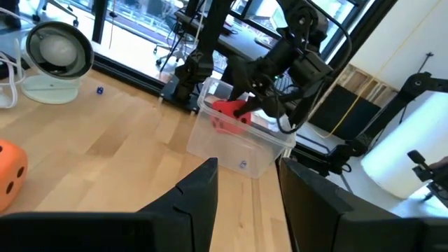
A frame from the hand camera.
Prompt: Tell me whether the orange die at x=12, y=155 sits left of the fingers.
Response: Yes.

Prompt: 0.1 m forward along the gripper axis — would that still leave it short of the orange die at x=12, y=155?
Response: Yes.

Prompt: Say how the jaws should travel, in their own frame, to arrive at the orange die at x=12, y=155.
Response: Left 0.298 m, down 0.081 m, forward 0.174 m.

